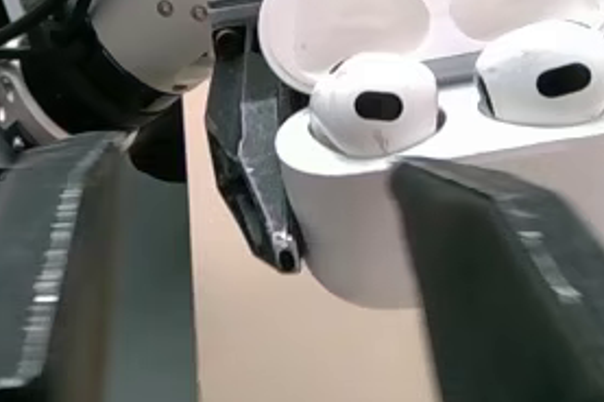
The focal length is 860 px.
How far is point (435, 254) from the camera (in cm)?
8.8
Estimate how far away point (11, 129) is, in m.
0.330
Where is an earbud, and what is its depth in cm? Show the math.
Position in the image: (548, 73)
Edges: (546, 22), (546, 125)
Apparent size = 125 - 22 = 103 px
True size ≈ 1.4 cm
Depth = focal length × true size / apparent size = 860 × 1.4 / 103 = 11.7 cm
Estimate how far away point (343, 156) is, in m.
0.121
